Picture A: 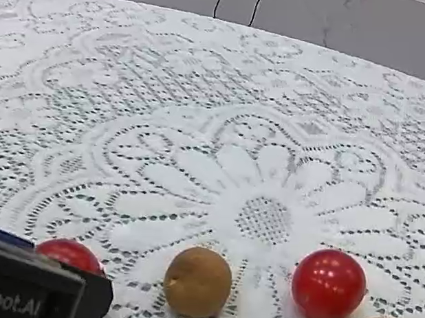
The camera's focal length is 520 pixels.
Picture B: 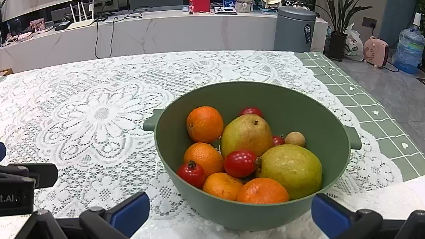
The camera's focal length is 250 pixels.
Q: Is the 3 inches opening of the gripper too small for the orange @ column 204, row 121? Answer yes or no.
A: no
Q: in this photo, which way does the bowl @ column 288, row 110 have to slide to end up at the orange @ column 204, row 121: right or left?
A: left
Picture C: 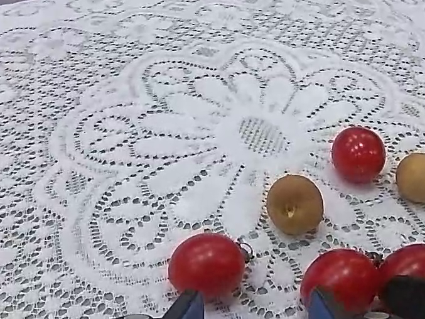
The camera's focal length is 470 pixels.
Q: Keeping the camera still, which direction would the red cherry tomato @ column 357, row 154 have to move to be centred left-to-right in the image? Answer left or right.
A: left
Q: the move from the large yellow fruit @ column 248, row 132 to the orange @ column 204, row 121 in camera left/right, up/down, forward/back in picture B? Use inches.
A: left: 1.9 inches, then up: 0.5 inches, then forward: 0.3 inches
